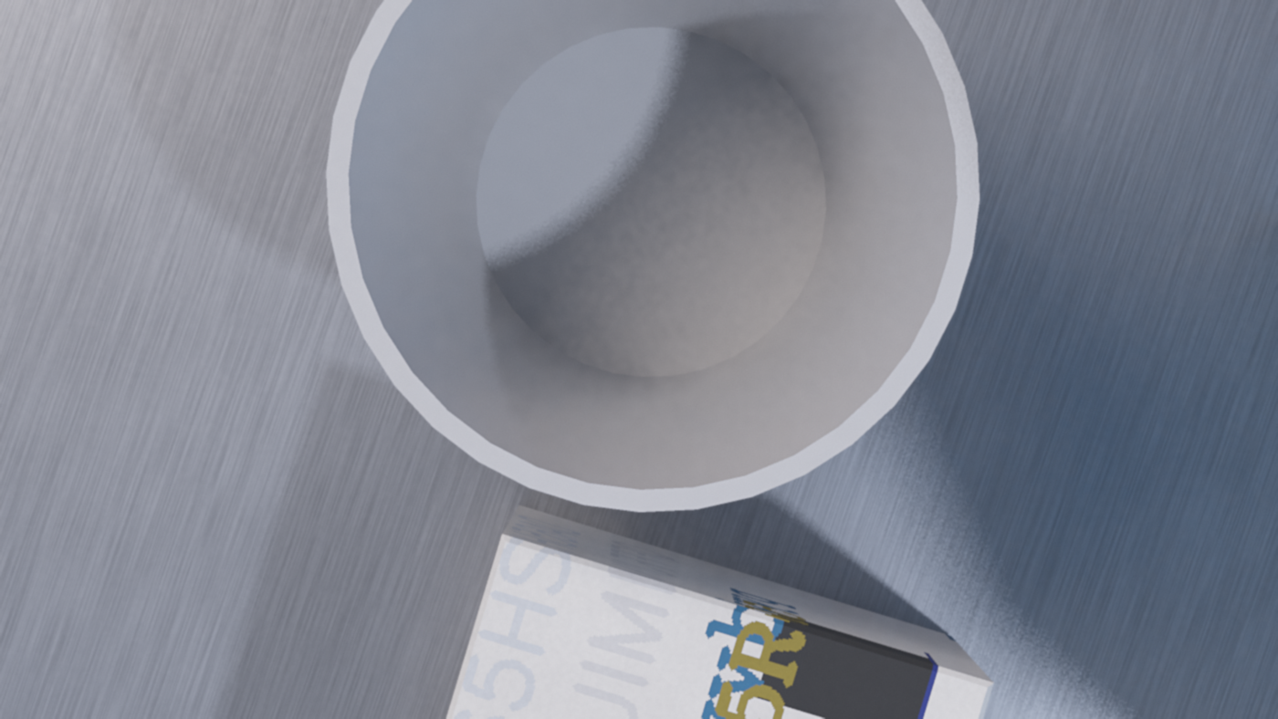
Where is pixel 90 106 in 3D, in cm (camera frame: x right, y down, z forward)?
(-8.9, -4.1, 52.6)

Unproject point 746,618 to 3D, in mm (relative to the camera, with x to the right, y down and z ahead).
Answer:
(15, 37, 463)

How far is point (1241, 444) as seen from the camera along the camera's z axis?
0.527 metres

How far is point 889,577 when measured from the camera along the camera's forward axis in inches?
20.78

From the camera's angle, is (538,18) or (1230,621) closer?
(538,18)

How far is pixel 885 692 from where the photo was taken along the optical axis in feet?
1.518

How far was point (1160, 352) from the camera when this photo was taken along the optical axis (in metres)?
0.527

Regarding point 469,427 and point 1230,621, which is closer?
point 469,427

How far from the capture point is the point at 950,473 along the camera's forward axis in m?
0.527

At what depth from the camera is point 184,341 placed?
0.527 metres

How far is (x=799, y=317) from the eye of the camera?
1.682 feet

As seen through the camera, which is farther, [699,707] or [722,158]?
[722,158]

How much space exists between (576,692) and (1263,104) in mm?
155

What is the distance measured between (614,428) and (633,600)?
3.0cm

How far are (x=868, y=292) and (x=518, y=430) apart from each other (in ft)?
0.193

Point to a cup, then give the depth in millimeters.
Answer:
(653, 231), 523 millimeters

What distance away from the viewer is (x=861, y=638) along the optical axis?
47.1 cm

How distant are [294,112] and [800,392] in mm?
105
